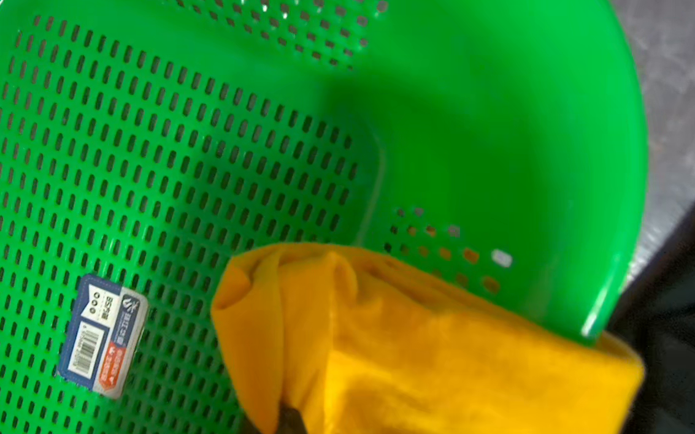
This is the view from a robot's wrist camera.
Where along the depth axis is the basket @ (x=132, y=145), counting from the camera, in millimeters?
182 mm.

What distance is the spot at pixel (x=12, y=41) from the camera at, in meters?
Estimated at 0.169 m.

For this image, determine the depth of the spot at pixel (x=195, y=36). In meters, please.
The spot at pixel (x=195, y=36) sits about 0.174 m away.

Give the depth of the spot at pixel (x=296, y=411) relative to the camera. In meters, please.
Roughly 0.084 m.

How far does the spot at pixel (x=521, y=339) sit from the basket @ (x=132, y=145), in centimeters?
Best guess: 17.1 cm.

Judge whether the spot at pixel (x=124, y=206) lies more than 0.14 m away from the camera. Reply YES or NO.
YES

